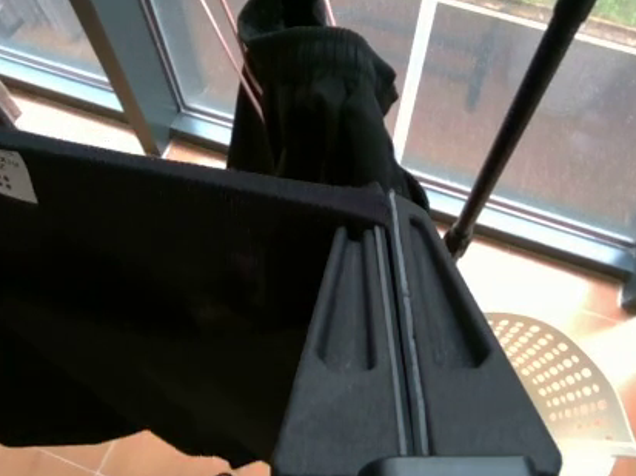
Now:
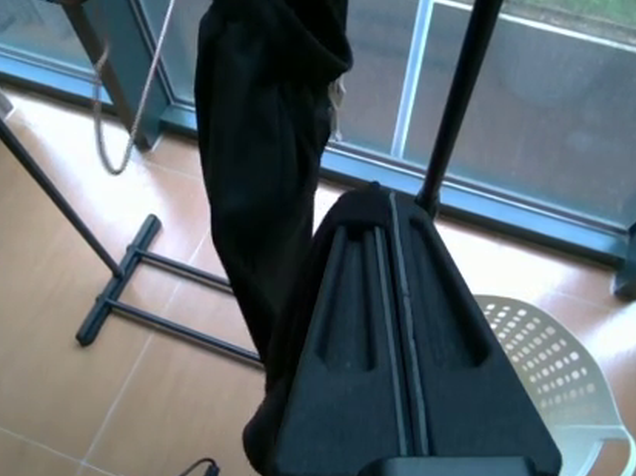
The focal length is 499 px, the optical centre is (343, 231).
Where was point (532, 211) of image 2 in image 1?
[540, 224]
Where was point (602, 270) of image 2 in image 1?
[610, 282]
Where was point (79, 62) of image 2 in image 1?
[89, 68]
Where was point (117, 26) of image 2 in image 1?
[132, 37]
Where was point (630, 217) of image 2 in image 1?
out of view
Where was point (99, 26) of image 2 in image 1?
[115, 38]
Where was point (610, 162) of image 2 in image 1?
[621, 178]
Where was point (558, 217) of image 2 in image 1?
[566, 230]
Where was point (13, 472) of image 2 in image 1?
out of view
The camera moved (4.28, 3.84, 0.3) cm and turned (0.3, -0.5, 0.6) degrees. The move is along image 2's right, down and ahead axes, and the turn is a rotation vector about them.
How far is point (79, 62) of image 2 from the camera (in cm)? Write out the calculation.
Match in image 1: (89, 68)
Lens distortion: small
Corrected for the turn = (89, 68) rotated by (-0.3, 0.5, -0.6) degrees = (93, 74)
Disparity in x = 93 - 79 = 14 px
Pixels from centre = 93 - 343 = -250 px
Depth = (focal length * move right - pixels from centre * move ahead) / disparity = (499 * 4.28 - (-250) * 0.3) / 14 = (2135.72 - (-75)) / 14 = 2210.72 / 14 = 157.9 cm
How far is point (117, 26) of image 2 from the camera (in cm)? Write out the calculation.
Match in image 1: (132, 37)
Lens distortion: small
Corrected for the turn = (132, 37) rotated by (-0.3, 0.5, -0.6) degrees = (136, 43)
Disparity in x = 136 - 117 = 19 px
Pixels from centre = 136 - 343 = -207 px
Depth = (focal length * move right - pixels from centre * move ahead) / disparity = (499 * 4.28 - (-207) * 0.3) / 19 = (2135.72 - (-62.1)) / 19 = 2197.82 / 19 = 115.7 cm
